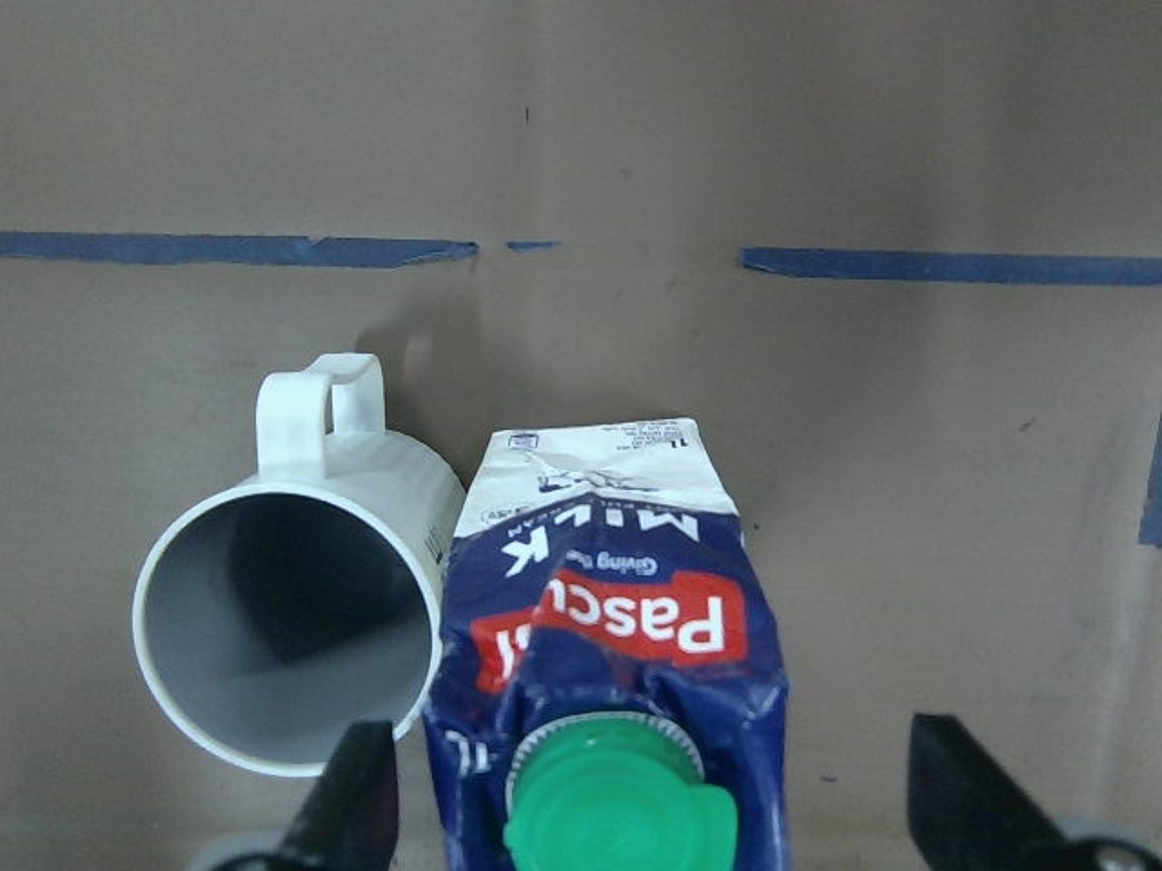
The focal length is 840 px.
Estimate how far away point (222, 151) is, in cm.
28.3
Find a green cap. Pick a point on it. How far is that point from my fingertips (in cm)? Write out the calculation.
Where the fingertips would meet: pixel (647, 741), depth ≈ 16.0 cm
Green cap: pixel (607, 790), depth ≈ 12.4 cm
Forward = object depth - fingertip depth = 12.4 - 16.0 = -3.6 cm
Right of the fingertips ≈ -0.9 cm
Down from the fingertips ≈ -0.6 cm
Straight-line distance = √(forward² + right² + down²) = √((-3.6)² + (-0.9)² + (-0.6)²) = 3.8 cm
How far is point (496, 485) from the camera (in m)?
0.22
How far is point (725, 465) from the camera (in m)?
0.31
